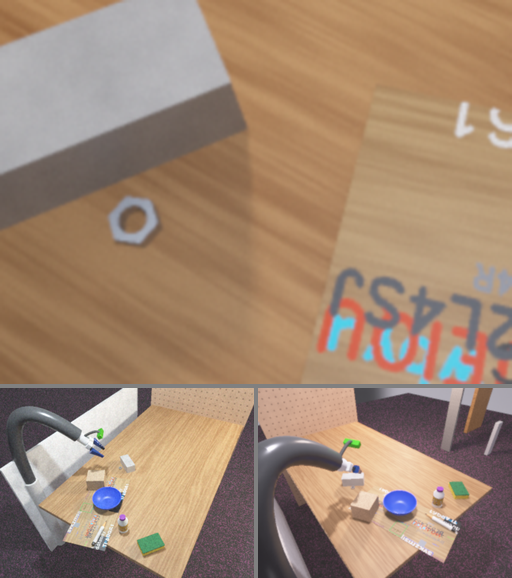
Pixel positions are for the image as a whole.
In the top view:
Input: How far back from the lens is the block seen at x=75, y=108?
Output: 11.6 inches
Input: Point x=462, y=352: more than 6.5 inches from the lens or not? Reply YES or NO.
Output: YES
Input: What's the distance from my viewpoint to the nut seen at x=125, y=213?
Output: 13.0 inches
Input: i need the depth for point x=388, y=256
Output: 12.3 inches
Input: Can you tell how far point x=293, y=141 is from the camera?
Output: 13.2 inches
Input: Find the distance between point x=42, y=198 and the camera.
Output: 12.8 inches
Input: Does point x=180, y=113 fall at a range of less than 6 inches from the camera? Reply YES or NO.
Output: NO
Input: Distance, the nut seen at x=125, y=213 to the block seen at x=75, y=108?
Output: 2.2 inches
